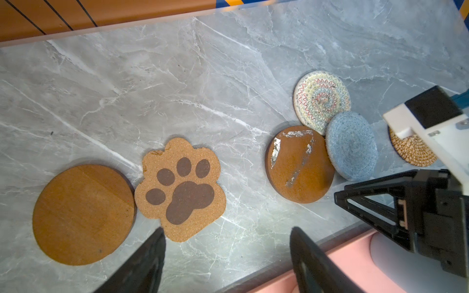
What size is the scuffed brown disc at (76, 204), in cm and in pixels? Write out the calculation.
Real span ≈ 10.8 cm
Opposite edges: (58, 175), (108, 254)
Apparent span = √((108 − 58)² + (254 − 175)²) = 93 px
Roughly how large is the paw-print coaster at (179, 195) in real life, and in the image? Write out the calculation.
Real span ≈ 11.7 cm
Opposite edges: (155, 150), (207, 225)
Apparent span = √((207 − 155)² + (225 − 150)²) = 91 px
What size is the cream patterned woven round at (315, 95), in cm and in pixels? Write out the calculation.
Real span ≈ 8.1 cm
Opposite edges: (300, 79), (334, 115)
Apparent span = √((334 − 300)² + (115 − 79)²) = 50 px
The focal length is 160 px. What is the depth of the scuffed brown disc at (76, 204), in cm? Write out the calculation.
Distance = focal length × real span ÷ apparent span = 160 × 10.8 ÷ 93 = 18.6 cm
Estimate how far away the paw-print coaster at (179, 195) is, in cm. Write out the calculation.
Distance = focal length × real span ÷ apparent span = 160 × 11.7 ÷ 91 = 20.6 cm
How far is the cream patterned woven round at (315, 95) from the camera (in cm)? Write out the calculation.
Distance = focal length × real span ÷ apparent span = 160 × 8.1 ÷ 50 = 25.9 cm
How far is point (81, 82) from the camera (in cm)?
23.1
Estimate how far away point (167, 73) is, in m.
0.250
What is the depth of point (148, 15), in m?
0.275
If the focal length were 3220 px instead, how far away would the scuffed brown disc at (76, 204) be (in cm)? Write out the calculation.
Distance = focal length × real span ÷ apparent span = 3220 × 10.8 ÷ 93 = 373.9 cm
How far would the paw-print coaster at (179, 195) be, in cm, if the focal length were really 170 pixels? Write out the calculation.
Distance = focal length × real span ÷ apparent span = 170 × 11.7 ÷ 91 = 21.9 cm
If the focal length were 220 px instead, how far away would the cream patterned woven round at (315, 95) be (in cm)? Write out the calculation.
Distance = focal length × real span ÷ apparent span = 220 × 8.1 ÷ 50 = 35.6 cm
